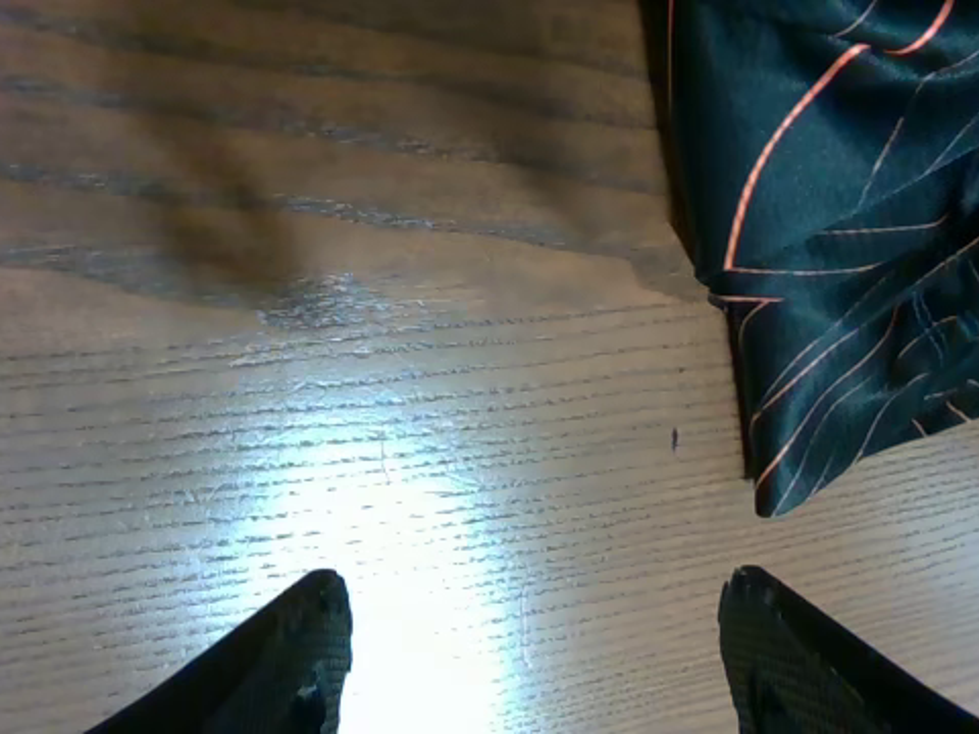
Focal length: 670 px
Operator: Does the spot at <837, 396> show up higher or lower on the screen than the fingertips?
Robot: higher
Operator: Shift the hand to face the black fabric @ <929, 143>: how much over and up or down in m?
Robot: right: 0.09 meters, up: 0.05 meters
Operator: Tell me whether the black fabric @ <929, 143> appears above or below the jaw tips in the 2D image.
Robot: above
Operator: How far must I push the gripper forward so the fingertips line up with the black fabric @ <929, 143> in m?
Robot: 0.09 meters
